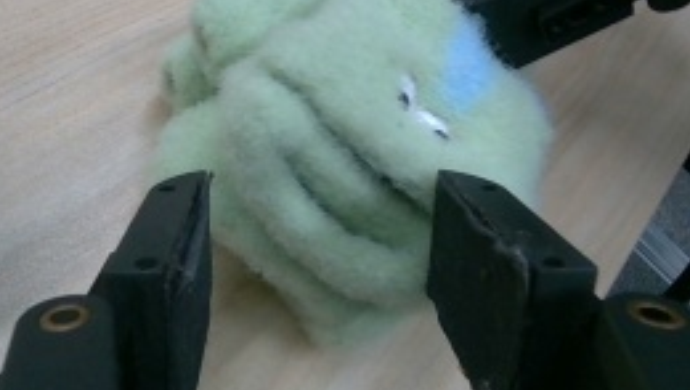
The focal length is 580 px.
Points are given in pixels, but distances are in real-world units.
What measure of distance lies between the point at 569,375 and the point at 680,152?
0.195 meters

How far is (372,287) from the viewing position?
11.7cm

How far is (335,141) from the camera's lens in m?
0.109

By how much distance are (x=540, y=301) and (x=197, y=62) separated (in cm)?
9.9

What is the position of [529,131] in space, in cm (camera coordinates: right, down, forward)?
(4.0, -1.4, 13.1)

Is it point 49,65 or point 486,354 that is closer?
point 486,354

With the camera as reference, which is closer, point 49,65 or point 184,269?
point 184,269

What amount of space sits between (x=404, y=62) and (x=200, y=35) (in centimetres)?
4.6

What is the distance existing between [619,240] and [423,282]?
0.356ft

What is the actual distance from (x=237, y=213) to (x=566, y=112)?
0.499 ft

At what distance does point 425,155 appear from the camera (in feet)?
0.366

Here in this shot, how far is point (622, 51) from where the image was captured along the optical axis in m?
0.254

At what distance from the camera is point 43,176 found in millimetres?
125

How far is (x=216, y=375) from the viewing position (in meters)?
0.123

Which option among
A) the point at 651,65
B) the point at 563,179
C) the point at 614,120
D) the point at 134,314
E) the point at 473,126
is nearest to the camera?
the point at 134,314

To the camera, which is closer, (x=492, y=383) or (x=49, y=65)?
(x=492, y=383)

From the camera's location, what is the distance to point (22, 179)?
123 millimetres

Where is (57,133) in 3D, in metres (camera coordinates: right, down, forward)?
(-0.069, -0.015, 0.131)

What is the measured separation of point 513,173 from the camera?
0.362ft

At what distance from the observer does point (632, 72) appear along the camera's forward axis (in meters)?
0.250

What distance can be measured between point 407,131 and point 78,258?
2.96 inches

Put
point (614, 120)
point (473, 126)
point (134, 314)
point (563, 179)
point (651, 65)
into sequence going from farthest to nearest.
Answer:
1. point (651, 65)
2. point (614, 120)
3. point (563, 179)
4. point (473, 126)
5. point (134, 314)

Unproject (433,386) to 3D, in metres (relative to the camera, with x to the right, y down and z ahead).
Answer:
(0.021, 0.047, 0.146)
